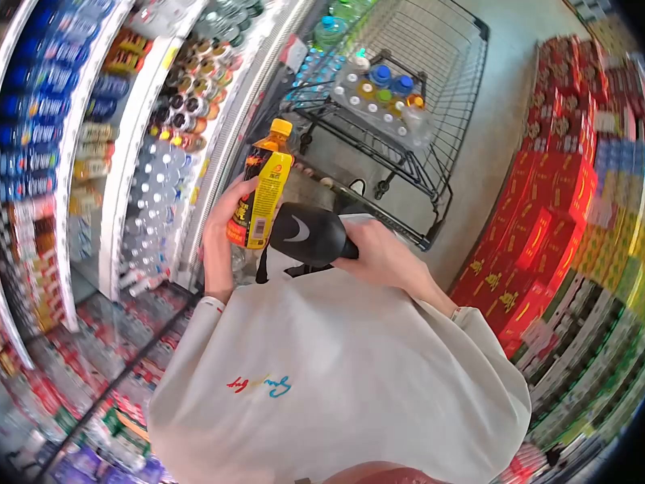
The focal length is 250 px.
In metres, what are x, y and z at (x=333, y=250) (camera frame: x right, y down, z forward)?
(0.013, 0.010, 0.295)

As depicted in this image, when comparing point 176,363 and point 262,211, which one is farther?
point 262,211

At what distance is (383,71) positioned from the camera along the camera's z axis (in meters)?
0.638

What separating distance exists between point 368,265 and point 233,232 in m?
0.201

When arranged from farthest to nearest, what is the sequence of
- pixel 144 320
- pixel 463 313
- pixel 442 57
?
pixel 144 320 > pixel 442 57 > pixel 463 313

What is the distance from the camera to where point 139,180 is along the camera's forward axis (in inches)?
34.27

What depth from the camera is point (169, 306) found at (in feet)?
3.555

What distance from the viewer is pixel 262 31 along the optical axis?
2.599ft

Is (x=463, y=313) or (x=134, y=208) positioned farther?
(x=134, y=208)

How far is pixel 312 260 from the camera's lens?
304 millimetres

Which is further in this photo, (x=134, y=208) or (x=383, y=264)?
(x=134, y=208)

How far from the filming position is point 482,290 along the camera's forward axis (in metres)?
1.192

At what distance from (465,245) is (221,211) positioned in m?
1.554

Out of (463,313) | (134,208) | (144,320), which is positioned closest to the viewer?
(463,313)

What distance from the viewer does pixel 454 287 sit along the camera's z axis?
144.7 centimetres

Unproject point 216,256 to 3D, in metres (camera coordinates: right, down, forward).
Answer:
(-0.176, 0.026, 0.387)

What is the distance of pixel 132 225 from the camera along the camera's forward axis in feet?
2.985

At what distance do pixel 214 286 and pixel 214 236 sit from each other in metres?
0.086

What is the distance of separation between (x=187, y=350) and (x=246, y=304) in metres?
0.123

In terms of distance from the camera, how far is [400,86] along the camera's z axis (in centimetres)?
70.4

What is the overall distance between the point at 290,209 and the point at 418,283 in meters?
0.193

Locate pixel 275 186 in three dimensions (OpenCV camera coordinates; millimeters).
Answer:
(-66, -79, 341)

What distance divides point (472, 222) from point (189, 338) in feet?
5.384
